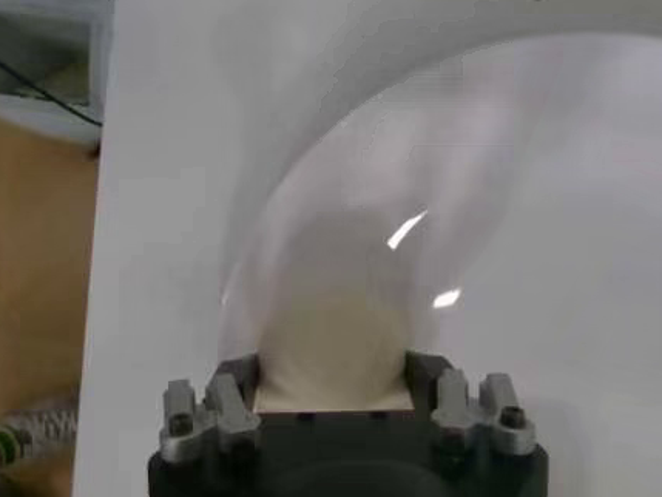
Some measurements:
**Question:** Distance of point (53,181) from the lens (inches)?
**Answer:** 41.4 inches

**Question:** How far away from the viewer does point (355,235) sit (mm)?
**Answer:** 242 millimeters

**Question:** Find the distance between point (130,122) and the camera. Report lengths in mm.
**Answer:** 258 millimeters

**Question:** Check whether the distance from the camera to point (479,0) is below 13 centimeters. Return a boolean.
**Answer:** False

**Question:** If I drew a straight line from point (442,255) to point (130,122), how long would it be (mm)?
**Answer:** 170 millimeters

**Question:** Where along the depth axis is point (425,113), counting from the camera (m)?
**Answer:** 0.226 meters

